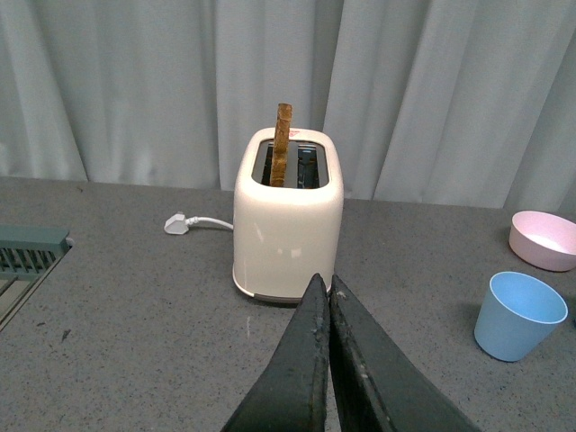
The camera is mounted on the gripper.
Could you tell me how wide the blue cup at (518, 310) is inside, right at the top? ~2.8 in
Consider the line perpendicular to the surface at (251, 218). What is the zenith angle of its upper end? ~85 deg
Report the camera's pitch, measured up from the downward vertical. ~58 deg
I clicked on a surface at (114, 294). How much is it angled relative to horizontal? ~0 deg
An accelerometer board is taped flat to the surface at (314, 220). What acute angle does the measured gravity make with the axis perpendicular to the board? ~85 deg
